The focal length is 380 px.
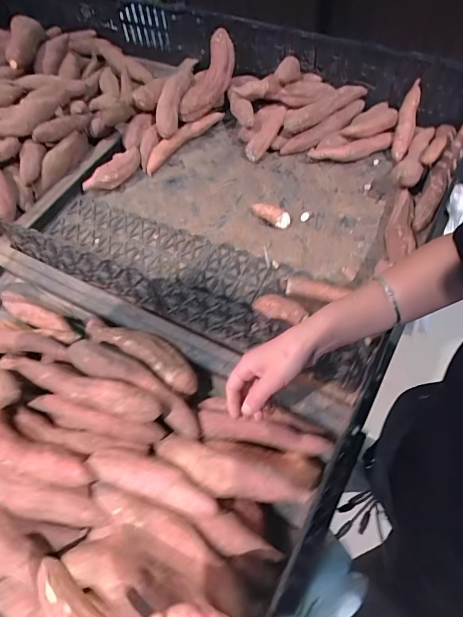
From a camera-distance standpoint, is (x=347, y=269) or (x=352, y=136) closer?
(x=347, y=269)

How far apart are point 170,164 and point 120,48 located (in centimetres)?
45.7

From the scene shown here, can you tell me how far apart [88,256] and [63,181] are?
0.33 metres

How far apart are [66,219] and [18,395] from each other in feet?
1.57

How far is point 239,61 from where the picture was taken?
1020mm

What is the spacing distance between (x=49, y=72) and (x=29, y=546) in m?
1.09

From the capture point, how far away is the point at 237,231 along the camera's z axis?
830 millimetres

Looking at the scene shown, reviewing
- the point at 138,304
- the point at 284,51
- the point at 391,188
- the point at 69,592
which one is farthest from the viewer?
the point at 284,51

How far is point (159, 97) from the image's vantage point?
97.1 centimetres

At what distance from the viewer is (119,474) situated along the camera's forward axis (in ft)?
1.58

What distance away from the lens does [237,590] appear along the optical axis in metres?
0.42

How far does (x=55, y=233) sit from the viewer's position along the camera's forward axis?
871 millimetres

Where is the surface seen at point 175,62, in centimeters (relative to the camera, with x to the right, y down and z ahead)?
(-15.5, -68.6, 114.1)

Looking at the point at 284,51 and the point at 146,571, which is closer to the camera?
the point at 146,571

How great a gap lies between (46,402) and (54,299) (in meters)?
0.27

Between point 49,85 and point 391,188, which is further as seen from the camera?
point 49,85

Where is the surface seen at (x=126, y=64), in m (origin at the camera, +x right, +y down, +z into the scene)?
(-0.291, -0.673, 1.134)

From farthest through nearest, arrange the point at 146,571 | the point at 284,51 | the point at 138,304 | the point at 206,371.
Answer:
the point at 284,51, the point at 138,304, the point at 206,371, the point at 146,571

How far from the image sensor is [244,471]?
45.7 cm

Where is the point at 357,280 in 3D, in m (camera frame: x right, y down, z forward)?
(0.243, -0.051, 0.737)

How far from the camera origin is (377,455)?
0.56m

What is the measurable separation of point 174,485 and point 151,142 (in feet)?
2.57

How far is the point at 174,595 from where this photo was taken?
15.75 inches
